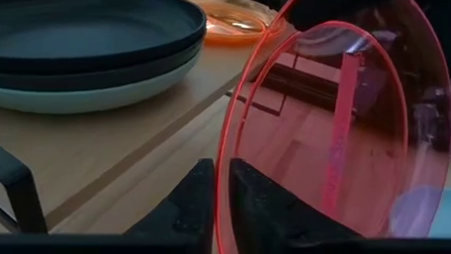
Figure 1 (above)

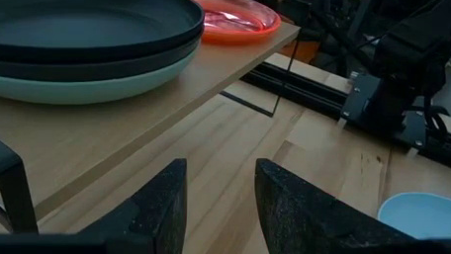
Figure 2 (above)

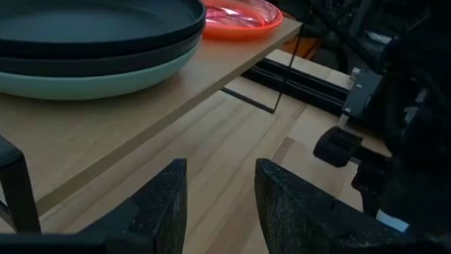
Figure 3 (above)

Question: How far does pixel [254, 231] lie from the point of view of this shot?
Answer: 0.333 meters.

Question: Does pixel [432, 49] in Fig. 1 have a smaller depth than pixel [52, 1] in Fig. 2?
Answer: Yes.

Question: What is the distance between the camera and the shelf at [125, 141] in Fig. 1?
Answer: 0.188 meters.

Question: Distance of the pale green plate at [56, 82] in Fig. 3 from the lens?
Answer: 0.163 meters.

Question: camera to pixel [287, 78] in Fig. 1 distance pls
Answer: 0.144 meters.

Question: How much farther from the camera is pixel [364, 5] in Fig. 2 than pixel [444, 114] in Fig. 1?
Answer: 2.343 meters.

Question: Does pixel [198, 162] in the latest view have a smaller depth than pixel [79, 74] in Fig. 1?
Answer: No.

